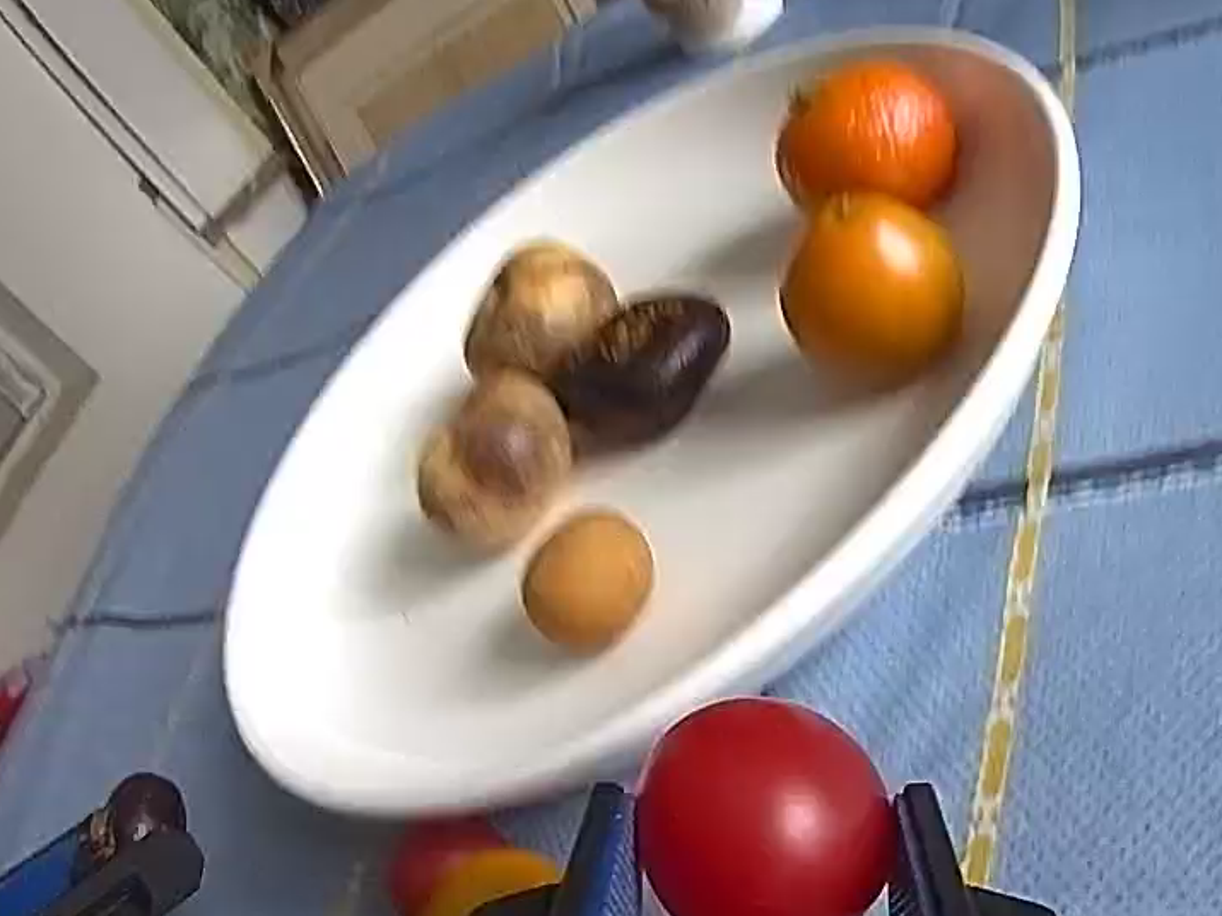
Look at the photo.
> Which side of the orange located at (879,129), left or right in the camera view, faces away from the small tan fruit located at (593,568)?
right
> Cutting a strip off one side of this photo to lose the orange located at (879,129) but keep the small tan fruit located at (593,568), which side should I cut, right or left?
right
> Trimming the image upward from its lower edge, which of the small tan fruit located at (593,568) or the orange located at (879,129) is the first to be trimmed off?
the small tan fruit
